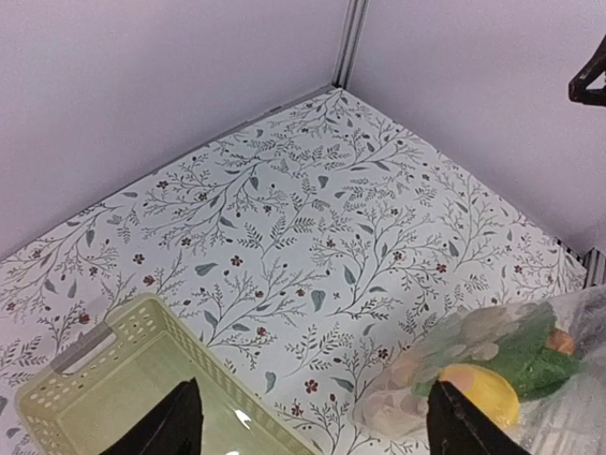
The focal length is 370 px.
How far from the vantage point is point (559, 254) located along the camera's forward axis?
603 millimetres

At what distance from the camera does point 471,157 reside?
751mm

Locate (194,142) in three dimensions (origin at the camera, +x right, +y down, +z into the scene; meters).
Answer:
(-0.203, -0.158, 0.653)

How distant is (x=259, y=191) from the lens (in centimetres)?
59.3

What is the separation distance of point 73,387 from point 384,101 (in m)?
0.83

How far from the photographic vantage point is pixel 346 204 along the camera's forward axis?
1.979 ft

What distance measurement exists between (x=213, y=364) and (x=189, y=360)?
3.36 inches

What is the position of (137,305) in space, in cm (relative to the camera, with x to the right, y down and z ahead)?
(-17.8, 8.4, 36.2)

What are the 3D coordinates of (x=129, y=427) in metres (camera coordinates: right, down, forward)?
(-0.200, 0.230, 0.346)

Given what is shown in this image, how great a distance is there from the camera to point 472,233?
604 mm

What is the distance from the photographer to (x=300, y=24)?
651mm

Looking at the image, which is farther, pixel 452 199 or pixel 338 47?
pixel 338 47

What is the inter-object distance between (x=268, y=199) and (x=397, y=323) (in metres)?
0.28

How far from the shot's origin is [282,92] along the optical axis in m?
0.76

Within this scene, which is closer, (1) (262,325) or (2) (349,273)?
(1) (262,325)

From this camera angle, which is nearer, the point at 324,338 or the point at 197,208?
the point at 324,338

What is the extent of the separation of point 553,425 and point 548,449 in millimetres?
38

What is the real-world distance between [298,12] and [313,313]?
0.55 m

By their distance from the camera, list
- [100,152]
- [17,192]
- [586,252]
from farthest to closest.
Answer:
[586,252] > [100,152] > [17,192]

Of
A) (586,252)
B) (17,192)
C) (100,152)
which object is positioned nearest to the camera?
(17,192)

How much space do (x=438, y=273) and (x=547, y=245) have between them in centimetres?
28.6

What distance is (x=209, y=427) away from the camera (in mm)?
364

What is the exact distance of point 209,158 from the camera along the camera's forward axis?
0.63 metres
